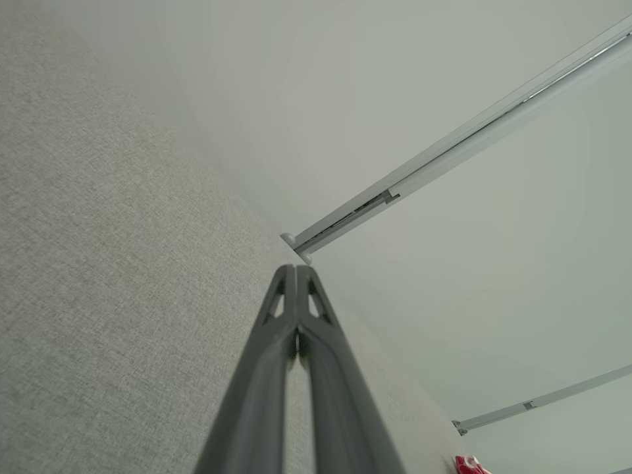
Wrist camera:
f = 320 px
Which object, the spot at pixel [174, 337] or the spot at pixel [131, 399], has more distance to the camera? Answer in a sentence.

The spot at pixel [174, 337] lies farther out.

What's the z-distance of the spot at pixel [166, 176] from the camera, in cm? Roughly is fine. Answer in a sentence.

That's 29 cm.

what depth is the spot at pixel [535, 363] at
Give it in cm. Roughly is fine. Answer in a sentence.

It's roughly 107 cm from the lens.

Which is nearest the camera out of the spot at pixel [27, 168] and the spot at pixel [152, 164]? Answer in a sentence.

It's the spot at pixel [27, 168].

